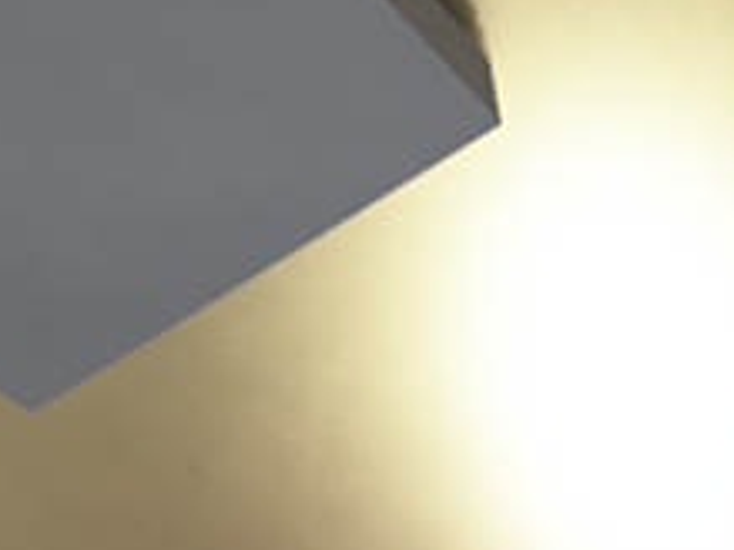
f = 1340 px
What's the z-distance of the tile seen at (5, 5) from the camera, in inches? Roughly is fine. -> Its depth is about 3 inches.
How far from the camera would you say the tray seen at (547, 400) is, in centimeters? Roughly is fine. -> Estimated at 13 centimeters.
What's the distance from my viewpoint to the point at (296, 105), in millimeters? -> Roughly 91 millimeters from the viewpoint.
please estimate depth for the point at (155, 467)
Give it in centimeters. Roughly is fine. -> I'd estimate 13 centimeters.
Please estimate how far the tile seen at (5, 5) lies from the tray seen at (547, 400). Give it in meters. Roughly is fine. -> They're about 0.06 meters apart.
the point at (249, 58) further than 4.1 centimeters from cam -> Yes
